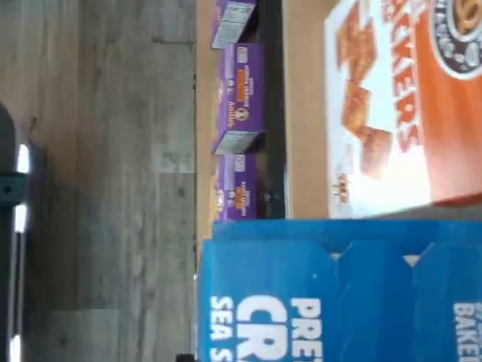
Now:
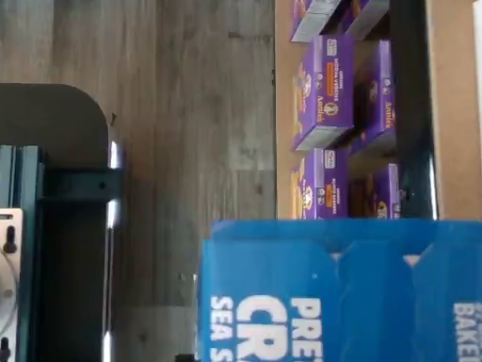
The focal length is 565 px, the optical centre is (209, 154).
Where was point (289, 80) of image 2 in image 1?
[208, 85]
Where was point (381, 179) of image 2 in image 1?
hidden
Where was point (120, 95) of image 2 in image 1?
[40, 98]
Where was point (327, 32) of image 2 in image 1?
[243, 40]
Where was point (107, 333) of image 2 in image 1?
[16, 338]
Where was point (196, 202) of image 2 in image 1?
[118, 205]
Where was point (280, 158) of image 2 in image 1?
[199, 161]
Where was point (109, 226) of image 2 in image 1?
[17, 230]
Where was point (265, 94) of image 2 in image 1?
[187, 98]
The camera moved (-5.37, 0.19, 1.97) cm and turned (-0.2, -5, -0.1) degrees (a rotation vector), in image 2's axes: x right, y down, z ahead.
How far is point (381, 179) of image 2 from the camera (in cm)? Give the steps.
Same point in image 1: hidden, so can't triangulate
Depth by eye ≈ 83.2 cm
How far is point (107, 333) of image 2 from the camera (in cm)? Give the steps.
Same point in image 1: (16, 338)
Lens distortion: small
Corrected for the turn = (16, 338) rotated by (0.2, 5, 0.1) degrees = (69, 331)
Shift in x = 69 − 107 = -38 px
Pixels from centre = 69 − 209 = -140 px
Depth = (focal length × move right − pixels from centre × move ahead) ÷ shift = (565 × (-5.37) − (-140) × 1.97) ÷ (-38) = (-3034.05 − (-275.8)) ÷ (-38) = -2758.25 ÷ (-38) = 72.6 cm
